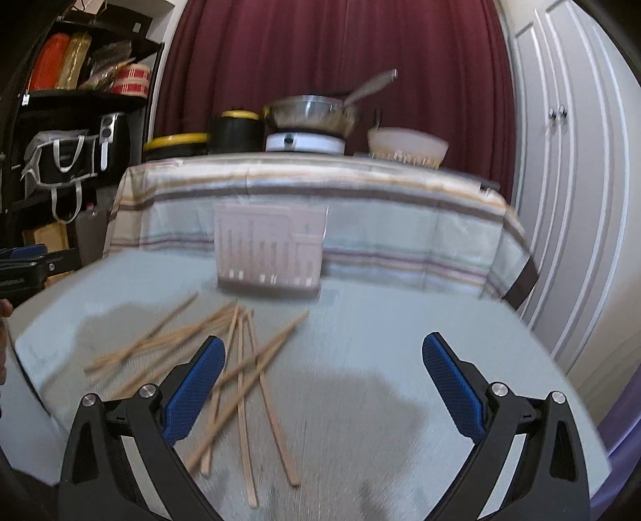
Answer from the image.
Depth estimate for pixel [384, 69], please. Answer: 0.785 meters.
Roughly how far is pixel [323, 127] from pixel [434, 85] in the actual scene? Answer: 0.653 meters.
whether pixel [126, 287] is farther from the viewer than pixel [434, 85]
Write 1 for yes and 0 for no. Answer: 0
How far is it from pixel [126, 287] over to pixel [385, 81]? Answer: 0.689 meters.
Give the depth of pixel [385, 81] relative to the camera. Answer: 0.407 meters.
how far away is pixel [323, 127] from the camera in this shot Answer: 0.608 meters.
